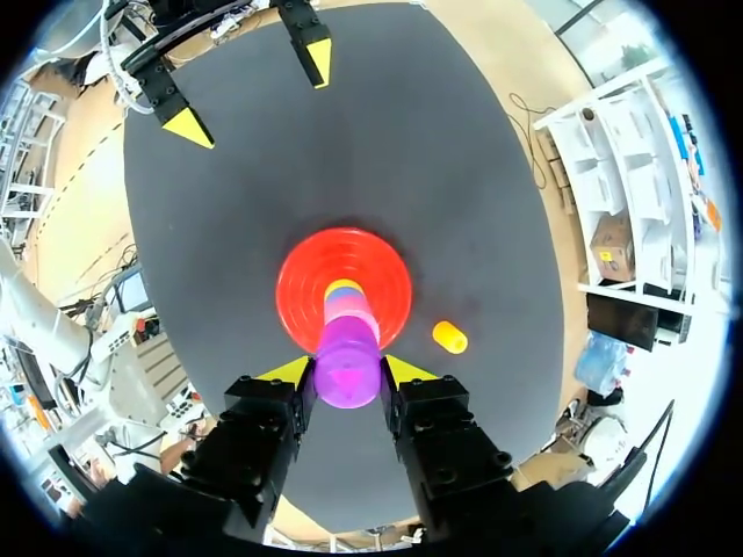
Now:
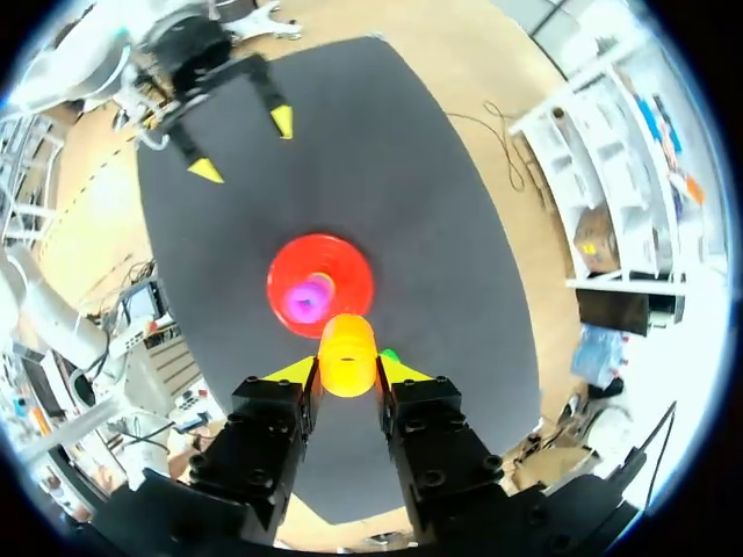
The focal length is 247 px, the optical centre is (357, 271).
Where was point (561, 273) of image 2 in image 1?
[575, 277]
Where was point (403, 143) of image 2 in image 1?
[450, 122]
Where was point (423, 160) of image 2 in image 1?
[472, 145]
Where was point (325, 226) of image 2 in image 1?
[352, 219]
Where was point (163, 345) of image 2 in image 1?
[151, 342]
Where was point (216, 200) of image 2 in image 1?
[215, 179]
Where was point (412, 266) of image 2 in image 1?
[455, 272]
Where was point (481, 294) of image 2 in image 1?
[522, 307]
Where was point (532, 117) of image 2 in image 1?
[559, 115]
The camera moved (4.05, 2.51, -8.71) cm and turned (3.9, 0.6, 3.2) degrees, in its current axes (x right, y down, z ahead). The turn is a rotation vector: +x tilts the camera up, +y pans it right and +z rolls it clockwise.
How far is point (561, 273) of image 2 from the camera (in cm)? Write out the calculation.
Same point in image 1: (575, 277)
Lens distortion: too large to triangulate
Estimated depth ≈ 118.8 cm
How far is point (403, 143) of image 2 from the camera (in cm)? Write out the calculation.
Same point in image 1: (450, 122)
Lens distortion: too large to triangulate
Estimated depth ≈ 40.6 cm
